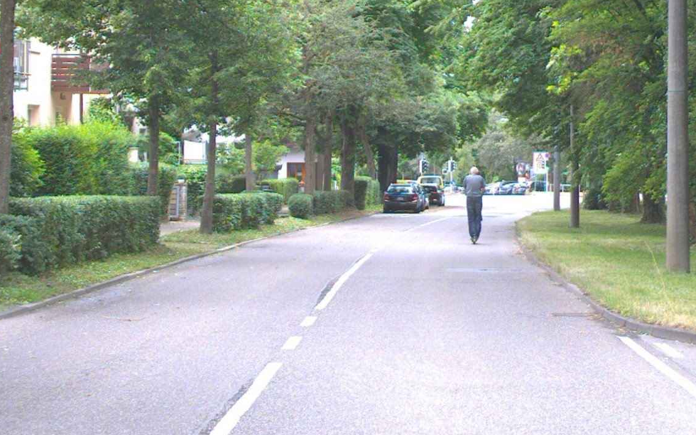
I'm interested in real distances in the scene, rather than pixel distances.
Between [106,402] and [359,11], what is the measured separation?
6385 centimetres

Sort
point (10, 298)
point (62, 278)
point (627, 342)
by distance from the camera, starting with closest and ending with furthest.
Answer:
point (627, 342) → point (10, 298) → point (62, 278)

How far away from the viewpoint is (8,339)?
20.1m

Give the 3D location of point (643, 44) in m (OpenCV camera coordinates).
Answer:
(6.06, -3.53, 42.76)

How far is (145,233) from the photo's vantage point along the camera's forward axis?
3751 cm

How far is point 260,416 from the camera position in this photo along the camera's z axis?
1370 cm

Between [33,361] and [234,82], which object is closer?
[33,361]

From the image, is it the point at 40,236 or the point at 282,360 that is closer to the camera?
the point at 282,360

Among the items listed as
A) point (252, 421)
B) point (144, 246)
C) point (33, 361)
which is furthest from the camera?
point (144, 246)

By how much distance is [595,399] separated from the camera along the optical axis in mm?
14878

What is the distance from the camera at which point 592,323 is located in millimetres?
22601

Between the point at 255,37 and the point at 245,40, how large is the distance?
0.38 metres

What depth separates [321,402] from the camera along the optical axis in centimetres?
1461

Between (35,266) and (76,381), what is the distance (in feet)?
41.0

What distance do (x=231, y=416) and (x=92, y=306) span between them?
39.3 feet

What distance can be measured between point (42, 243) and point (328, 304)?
3.67m

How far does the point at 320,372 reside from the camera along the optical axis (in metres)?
16.9

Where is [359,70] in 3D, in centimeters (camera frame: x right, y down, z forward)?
(42, -543, 7815)

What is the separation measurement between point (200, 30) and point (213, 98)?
1.61 meters

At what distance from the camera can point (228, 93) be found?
49.5m

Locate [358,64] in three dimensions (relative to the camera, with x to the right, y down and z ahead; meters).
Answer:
(0.40, -5.68, 78.18)

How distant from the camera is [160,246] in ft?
131

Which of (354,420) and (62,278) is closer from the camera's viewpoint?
(354,420)
